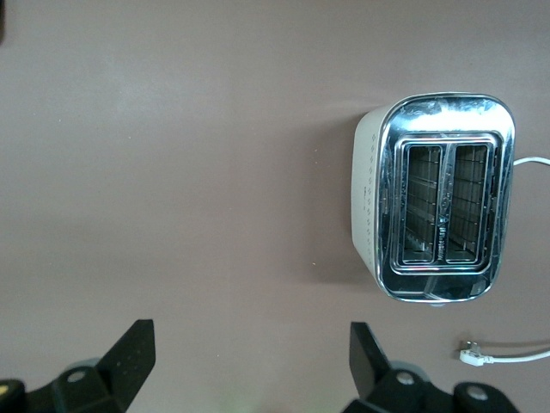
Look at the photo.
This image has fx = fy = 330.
Query: Would the surface at (116, 21) be more than 20 centimeters from the camera in this shot?
Result: Yep
Query: Give me the range from the camera to the surface at (170, 129). In centimeters, please.
Result: Approximately 55.5 centimeters
Query: Estimate the camera's range to the surface at (341, 343). In centimeters, please.
Result: Approximately 62.2 centimeters
Query: Compute the depth of the surface at (68, 231) in camera coordinates. In centimeters, please.
Result: Approximately 59.2 centimeters
Query: Where along the depth axis is the surface at (192, 353), counting from the camera? In centimeters, please.
Result: Approximately 63.2 centimeters
Query: Let me know the depth of the surface at (45, 247). In centimeters, please.
Result: Approximately 59.8 centimeters
Query: What's the straight distance from the surface at (170, 129) over to the surface at (116, 21)? In centimeters, please.
Result: Approximately 18.6 centimeters
Query: How much distance separates the camera from the surface at (33, 288)? In centimeters, please.
Result: Approximately 61.5 centimeters
